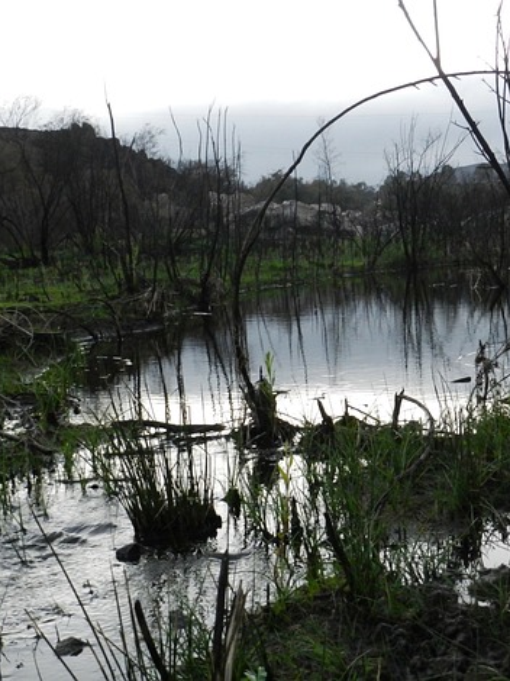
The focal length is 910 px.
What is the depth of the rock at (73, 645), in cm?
279.1
